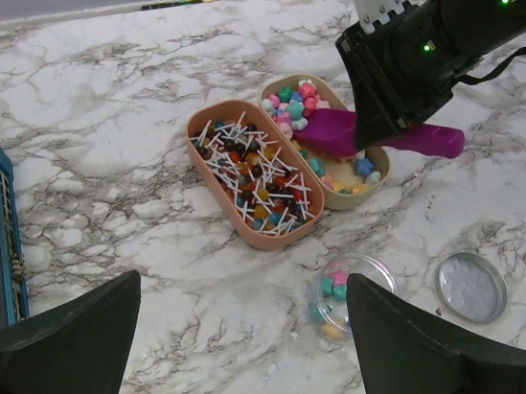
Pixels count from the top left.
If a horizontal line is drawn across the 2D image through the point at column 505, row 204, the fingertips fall below it.
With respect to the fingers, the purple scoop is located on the right.
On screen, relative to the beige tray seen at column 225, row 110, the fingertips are lower.
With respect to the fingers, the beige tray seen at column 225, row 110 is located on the left.
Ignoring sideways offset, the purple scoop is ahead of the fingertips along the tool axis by 300 millimeters.
